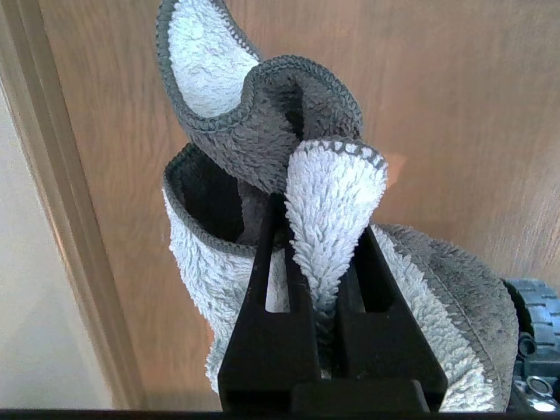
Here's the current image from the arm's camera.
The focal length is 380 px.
What's the camera depth reading for the baseboard located at [62, 192]?
43.4cm
At what distance from the camera does the fluffy grey-and-white cloth located at [266, 139] appear?
12.1cm
Can you estimate how far the fluffy grey-and-white cloth located at [266, 139] is from the baseboard located at [62, 192]?
39.8cm
Which is nearer in depth, point [117, 265] or point [198, 378]?
Point [117, 265]
camera to point [135, 155] distance pls
47.5cm
